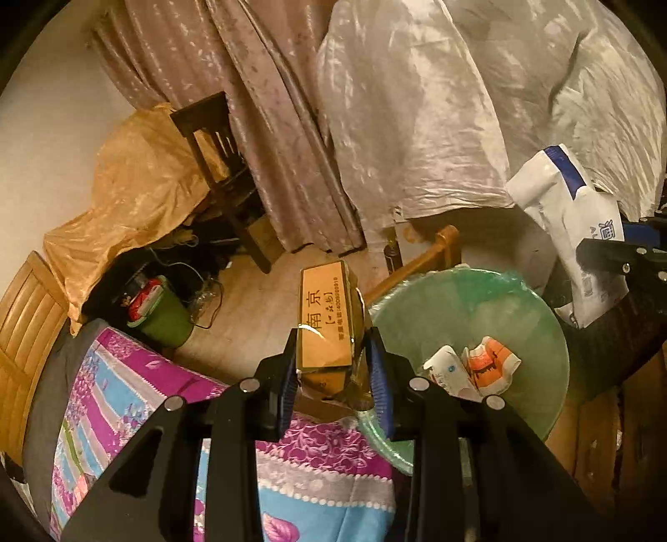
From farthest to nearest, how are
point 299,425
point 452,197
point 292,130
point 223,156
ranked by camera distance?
point 223,156 → point 292,130 → point 452,197 → point 299,425

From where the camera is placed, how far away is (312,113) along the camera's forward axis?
0.913m

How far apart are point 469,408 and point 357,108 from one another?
2.419ft

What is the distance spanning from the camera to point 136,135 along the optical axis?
0.965 meters

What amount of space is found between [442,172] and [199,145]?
3.473ft

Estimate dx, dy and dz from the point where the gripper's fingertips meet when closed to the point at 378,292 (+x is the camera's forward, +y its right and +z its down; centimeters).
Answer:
(20.9, 5.7, -1.2)

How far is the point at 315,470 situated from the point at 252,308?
1.083m

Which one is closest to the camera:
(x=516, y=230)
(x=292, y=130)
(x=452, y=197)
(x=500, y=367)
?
(x=500, y=367)

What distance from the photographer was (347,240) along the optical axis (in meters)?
1.208

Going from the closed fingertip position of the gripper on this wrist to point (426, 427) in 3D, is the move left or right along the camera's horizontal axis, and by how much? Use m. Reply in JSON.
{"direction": "right", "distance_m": 0.024}

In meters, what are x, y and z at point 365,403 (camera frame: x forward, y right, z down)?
(0.109, 0.014, 0.060)

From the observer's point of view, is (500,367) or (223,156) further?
(223,156)

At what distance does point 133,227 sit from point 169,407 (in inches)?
52.67

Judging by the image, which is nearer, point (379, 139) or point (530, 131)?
point (530, 131)

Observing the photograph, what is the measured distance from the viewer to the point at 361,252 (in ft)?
4.054

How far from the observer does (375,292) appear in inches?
13.42

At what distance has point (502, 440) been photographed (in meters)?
0.045

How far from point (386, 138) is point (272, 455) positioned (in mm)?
600

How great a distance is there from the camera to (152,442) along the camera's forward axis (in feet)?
0.150

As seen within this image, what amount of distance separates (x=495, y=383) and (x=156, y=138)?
1.706 meters

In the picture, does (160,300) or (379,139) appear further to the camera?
(160,300)

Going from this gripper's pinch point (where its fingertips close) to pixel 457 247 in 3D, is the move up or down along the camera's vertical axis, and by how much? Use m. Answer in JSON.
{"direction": "up", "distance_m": 0.077}

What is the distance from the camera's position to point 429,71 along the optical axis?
283 millimetres

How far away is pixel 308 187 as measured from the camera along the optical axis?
41.98 inches

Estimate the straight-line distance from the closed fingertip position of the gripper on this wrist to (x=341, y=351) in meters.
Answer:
0.044

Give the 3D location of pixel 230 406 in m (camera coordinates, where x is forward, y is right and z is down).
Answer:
(0.064, -0.031, 0.039)

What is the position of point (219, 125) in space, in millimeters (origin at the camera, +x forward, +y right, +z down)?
(922, -527, -675)
